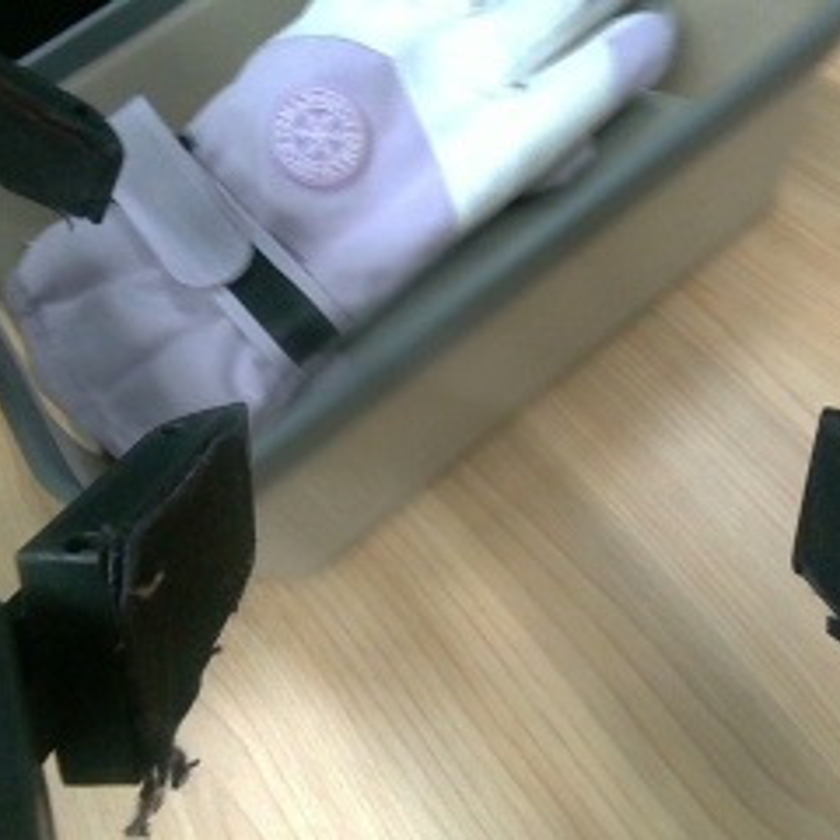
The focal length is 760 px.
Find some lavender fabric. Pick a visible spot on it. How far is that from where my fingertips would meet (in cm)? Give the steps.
Where the fingertips would meet: pixel (510, 463), depth ≈ 11.2 cm
Lavender fabric: pixel (411, 106), depth ≈ 23.5 cm
Ahead = object depth - fingertip depth = 23.5 - 11.2 = 12.3 cm
Right of the fingertips ≈ -2.1 cm
Down from the fingertips ≈ -10.3 cm
Total distance = sqrt(ahead^2 + right^2 + down^2) = sqrt(12.3^2 + (-2.1)^2 + (-10.3)^2) = 16.2 cm
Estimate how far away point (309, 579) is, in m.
0.249
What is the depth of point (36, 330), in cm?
22.8
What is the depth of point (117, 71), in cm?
28.0
